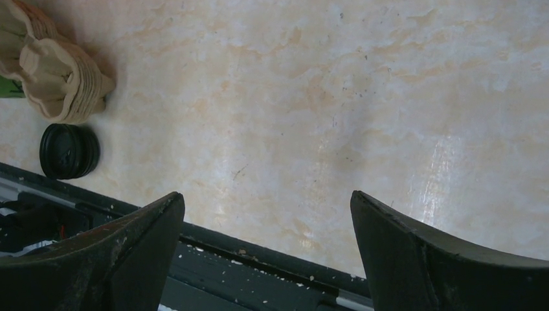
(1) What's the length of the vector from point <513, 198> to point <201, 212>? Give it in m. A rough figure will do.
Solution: 0.38 metres
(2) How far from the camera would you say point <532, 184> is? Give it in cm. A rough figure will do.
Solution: 27 centimetres
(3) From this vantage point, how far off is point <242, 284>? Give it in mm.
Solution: 400 millimetres
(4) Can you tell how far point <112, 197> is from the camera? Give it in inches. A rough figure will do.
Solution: 19 inches
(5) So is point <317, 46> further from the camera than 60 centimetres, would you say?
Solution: no
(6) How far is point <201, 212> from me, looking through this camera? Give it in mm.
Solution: 415 millimetres
